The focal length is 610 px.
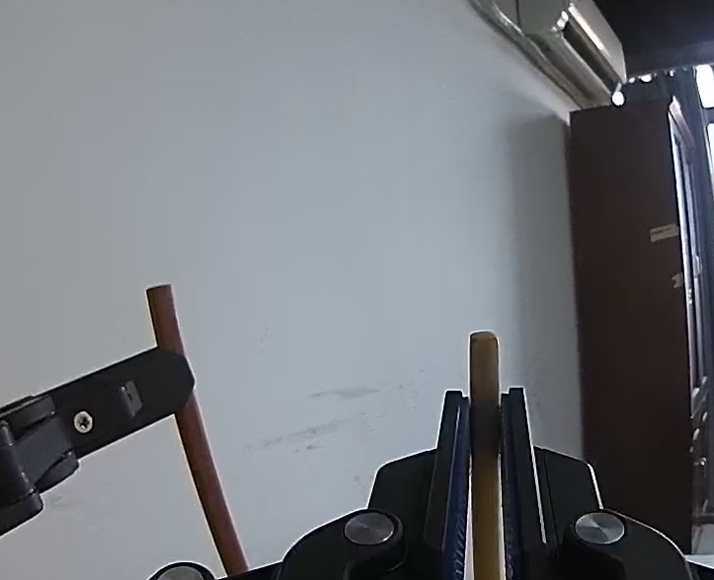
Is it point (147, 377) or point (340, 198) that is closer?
point (147, 377)

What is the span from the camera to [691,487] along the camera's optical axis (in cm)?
185.3

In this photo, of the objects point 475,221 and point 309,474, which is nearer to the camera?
point 309,474

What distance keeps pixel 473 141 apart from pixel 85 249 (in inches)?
45.15

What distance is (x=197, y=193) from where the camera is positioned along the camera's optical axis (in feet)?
2.912

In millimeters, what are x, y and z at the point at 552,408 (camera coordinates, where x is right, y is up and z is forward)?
(635, -399, 1899)

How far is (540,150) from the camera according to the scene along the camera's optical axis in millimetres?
1988

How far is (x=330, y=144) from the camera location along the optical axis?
3.730 feet

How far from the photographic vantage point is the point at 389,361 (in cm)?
123.6

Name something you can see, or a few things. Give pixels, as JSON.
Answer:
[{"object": "pale chopstick", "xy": [485, 372]}]

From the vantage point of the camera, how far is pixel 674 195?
74.48 inches

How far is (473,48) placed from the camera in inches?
64.57

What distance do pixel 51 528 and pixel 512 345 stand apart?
1.341m

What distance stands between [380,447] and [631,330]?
1.253 meters

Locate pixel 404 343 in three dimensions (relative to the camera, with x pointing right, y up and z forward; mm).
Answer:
(99, -114, 1282)

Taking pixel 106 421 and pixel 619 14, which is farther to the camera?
pixel 619 14

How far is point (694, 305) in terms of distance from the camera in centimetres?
202.2

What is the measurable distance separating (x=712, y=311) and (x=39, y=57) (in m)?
2.775
